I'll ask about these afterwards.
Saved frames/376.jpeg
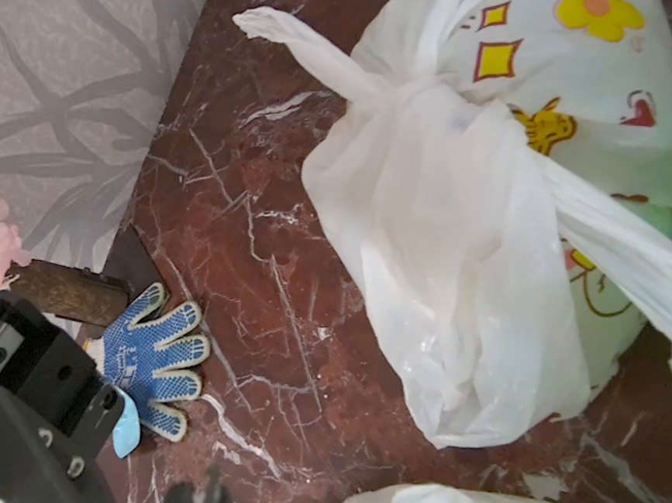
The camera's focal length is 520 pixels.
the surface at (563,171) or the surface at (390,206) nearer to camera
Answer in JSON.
{"result": "surface at (563,171)"}

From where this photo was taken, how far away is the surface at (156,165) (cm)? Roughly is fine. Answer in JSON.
{"result_cm": 65}

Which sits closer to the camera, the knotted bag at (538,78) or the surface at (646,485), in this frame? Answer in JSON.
{"result": "knotted bag at (538,78)"}

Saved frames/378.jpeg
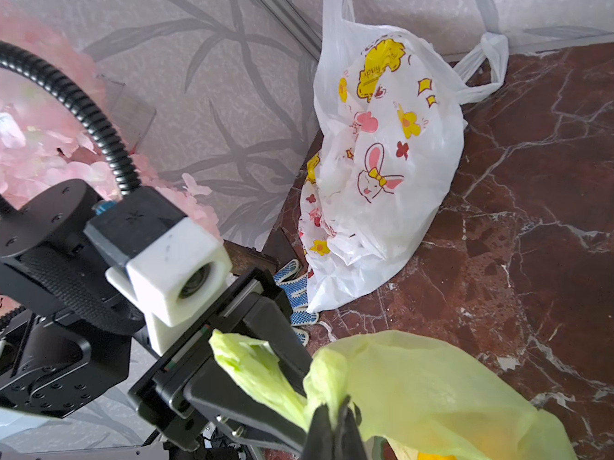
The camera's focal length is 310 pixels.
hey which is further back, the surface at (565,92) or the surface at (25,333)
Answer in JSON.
{"result": "surface at (565,92)"}

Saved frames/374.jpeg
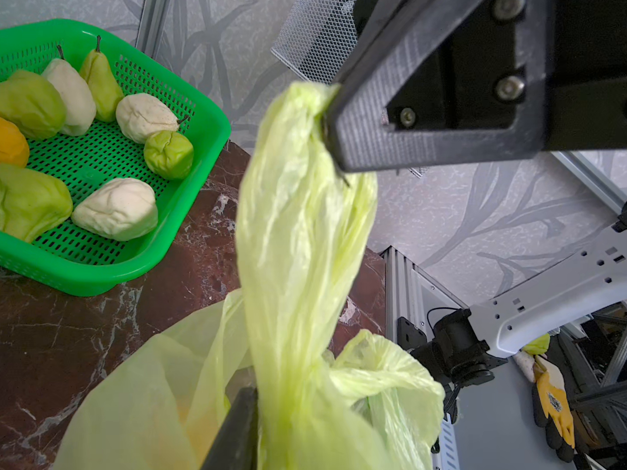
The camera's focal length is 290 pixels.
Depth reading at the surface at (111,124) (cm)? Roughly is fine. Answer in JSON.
{"result_cm": 44}

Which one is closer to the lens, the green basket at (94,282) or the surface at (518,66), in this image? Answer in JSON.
{"result": "surface at (518,66)"}

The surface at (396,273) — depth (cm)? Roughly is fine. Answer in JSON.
{"result_cm": 71}

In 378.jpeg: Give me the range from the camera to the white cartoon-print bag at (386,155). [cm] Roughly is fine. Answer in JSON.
{"result_cm": 37}

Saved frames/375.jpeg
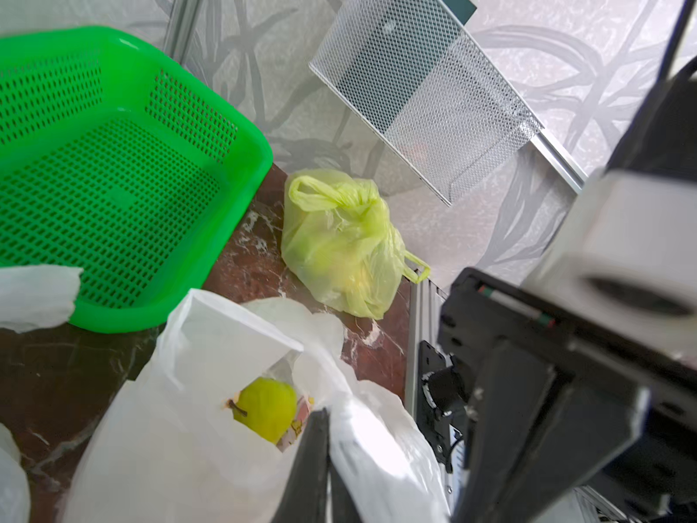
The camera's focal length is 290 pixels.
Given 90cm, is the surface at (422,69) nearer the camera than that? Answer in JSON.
{"result": true}

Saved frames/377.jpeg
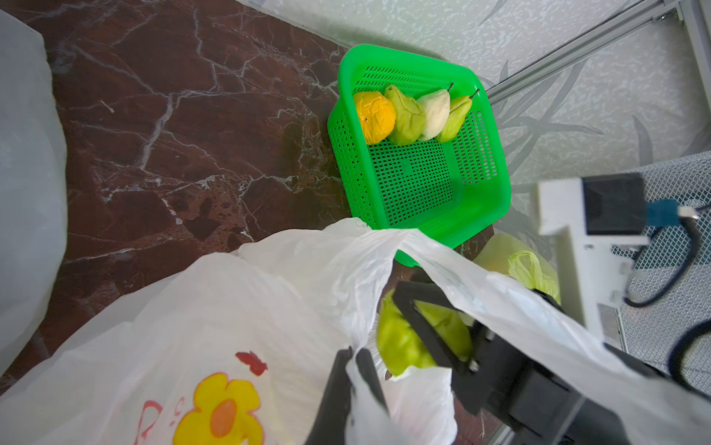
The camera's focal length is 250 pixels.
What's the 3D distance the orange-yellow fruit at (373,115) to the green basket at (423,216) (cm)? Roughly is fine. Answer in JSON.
{"result_cm": 20}

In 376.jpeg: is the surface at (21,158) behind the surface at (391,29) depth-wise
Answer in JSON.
{"result": true}

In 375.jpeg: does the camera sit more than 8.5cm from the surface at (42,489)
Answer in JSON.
{"result": true}

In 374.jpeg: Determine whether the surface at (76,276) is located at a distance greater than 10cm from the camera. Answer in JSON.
{"result": true}

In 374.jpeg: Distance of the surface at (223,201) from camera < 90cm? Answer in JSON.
{"result": true}

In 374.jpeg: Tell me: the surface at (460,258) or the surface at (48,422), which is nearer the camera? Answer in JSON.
{"result": "surface at (48,422)"}

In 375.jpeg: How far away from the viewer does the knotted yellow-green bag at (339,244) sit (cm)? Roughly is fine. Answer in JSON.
{"result_cm": 46}

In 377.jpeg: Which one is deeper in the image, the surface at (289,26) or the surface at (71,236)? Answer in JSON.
{"result": "surface at (289,26)"}

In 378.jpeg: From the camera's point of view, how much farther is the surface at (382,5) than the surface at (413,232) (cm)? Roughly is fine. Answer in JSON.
{"result_cm": 20}

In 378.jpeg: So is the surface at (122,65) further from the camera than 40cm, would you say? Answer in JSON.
{"result": true}

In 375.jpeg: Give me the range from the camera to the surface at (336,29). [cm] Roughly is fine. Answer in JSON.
{"result_cm": 46}

